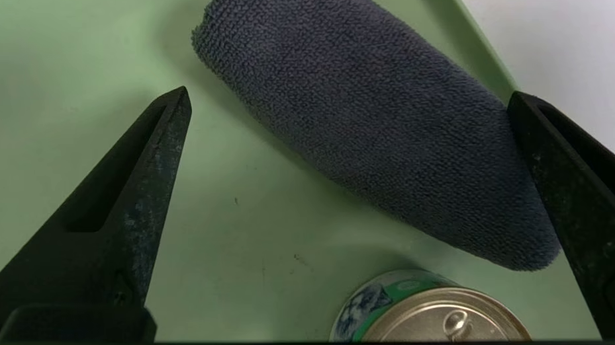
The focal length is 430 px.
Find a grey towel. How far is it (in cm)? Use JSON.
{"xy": [339, 79], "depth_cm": 11.6}
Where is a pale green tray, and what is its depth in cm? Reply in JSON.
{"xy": [42, 24], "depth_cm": 15.4}
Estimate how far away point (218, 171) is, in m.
0.16
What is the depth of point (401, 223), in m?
0.17
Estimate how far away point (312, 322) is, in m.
0.16
